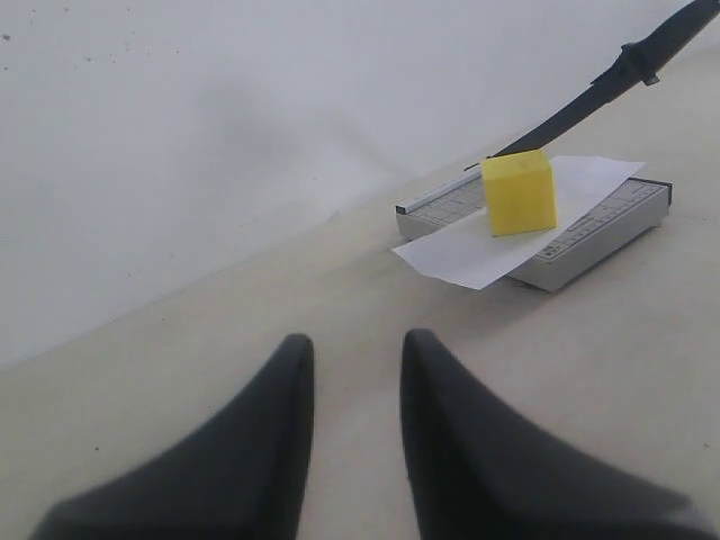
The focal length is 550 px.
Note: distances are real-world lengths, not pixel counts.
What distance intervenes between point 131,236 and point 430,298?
366 millimetres

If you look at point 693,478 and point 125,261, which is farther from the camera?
point 125,261

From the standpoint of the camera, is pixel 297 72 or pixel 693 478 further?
pixel 297 72

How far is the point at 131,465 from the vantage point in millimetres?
442

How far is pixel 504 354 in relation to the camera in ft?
1.456

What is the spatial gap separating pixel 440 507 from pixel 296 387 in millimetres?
28

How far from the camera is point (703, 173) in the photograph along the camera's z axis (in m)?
0.631

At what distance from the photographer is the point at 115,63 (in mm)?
599

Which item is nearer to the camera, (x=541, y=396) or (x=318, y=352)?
(x=541, y=396)

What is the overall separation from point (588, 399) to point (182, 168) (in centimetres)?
50.6

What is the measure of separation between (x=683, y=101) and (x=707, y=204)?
1.173 feet

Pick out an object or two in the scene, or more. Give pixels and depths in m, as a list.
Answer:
- cube (518, 191): 0.519 m

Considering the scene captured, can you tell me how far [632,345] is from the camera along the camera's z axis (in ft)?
1.368

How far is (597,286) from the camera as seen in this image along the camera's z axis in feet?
1.623

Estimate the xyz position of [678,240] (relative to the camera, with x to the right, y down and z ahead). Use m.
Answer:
(0.302, -0.005, 0.526)

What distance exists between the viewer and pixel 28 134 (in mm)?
581

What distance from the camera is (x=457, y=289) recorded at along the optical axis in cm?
54.6

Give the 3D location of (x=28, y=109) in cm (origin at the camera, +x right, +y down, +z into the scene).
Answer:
(-33.8, -13.9, 57.4)
